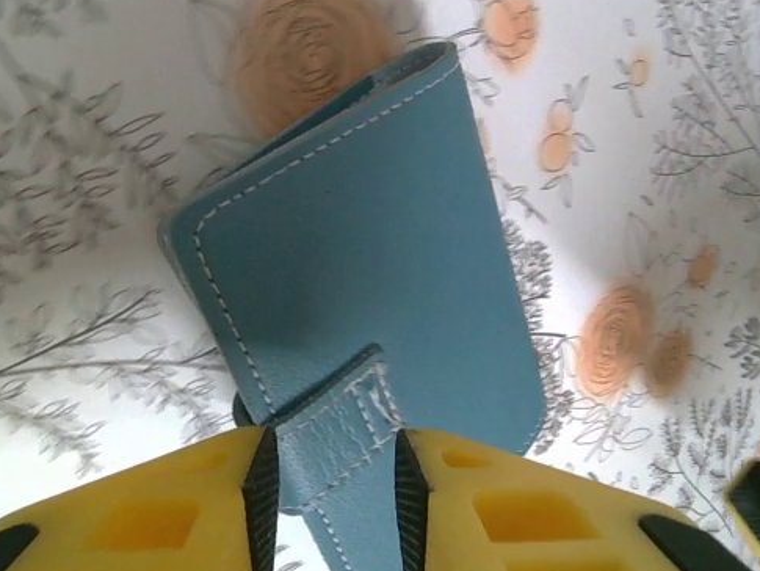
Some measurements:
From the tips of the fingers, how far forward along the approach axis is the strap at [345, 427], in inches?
0.7
